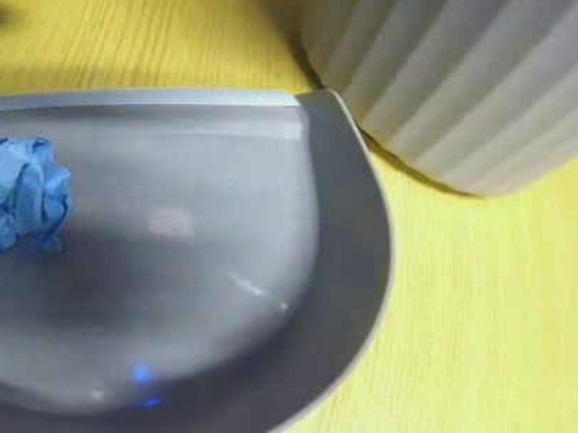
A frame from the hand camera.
the grey dustpan near (166, 286) distance from viewpoint - 0.150 m
the spot at (145, 35) camera depth - 0.215 m
the spot at (152, 422) depth (from camera) - 0.123 m
the spot at (255, 312) distance from viewpoint - 0.158 m
Euclidean the grey dustpan near (166, 286)–the spot at (63, 288) - 0.036 m
measured depth of the spot at (145, 366) - 0.138 m
